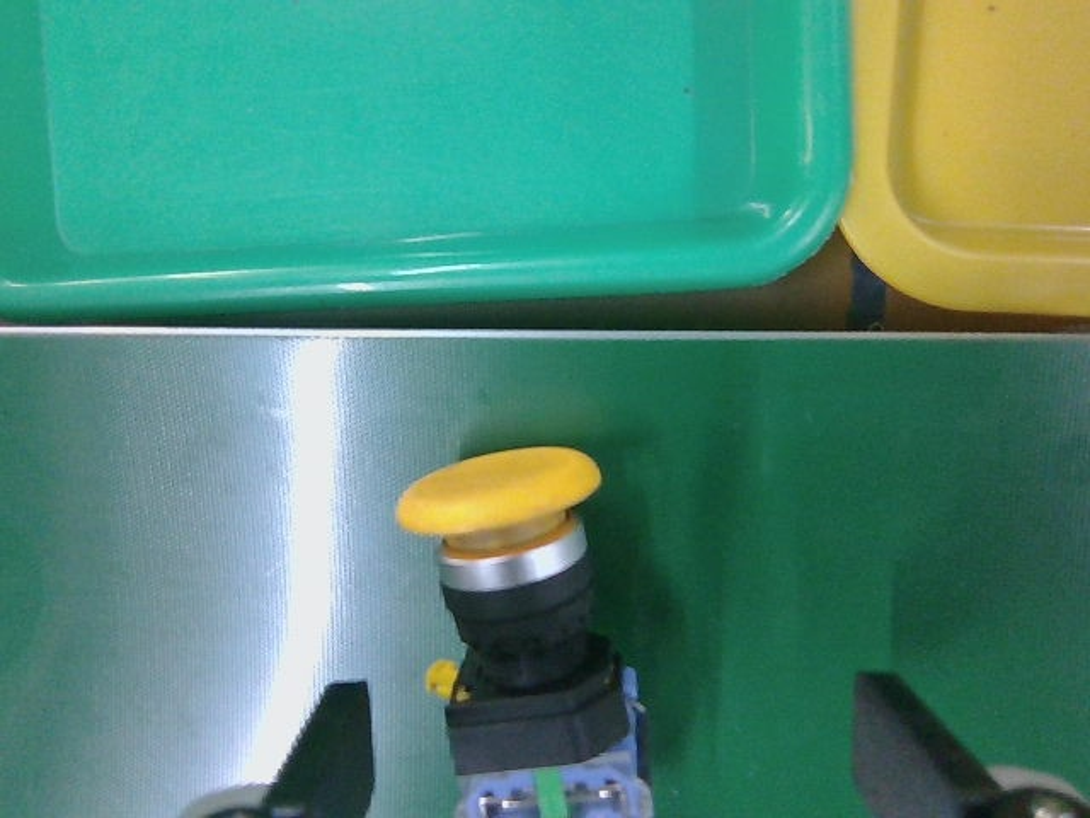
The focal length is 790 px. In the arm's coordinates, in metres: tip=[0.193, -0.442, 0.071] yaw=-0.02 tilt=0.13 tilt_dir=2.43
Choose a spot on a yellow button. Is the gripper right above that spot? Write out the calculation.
Yellow button: pixel (510, 580)
Where the gripper would land: (607, 696)
Offset right in the picture: about -0.016 m
Offset up in the picture: about 0.029 m
Picture right, in the arm's axes = (cos(yaw), sin(yaw)) = (cos(-0.02), sin(-0.02)) = (1.000, -0.020)
Picture up, in the arm's axes = (-sin(yaw), cos(yaw)) = (0.020, 1.000)
Move = offset right * picture right + offset up * picture up = -0.016 * (1.000, -0.020) + 0.029 * (0.020, 1.000) = (-0.015, 0.029) m
New position = tip + move = (0.193, -0.442) + (-0.015, 0.029) = (0.178, -0.413) m
Length of the move = sqrt((-0.015)^2 + 0.029^2) = 0.033 m
Lined up (within 0.02 m)? 0.033 >= 0.02, so no
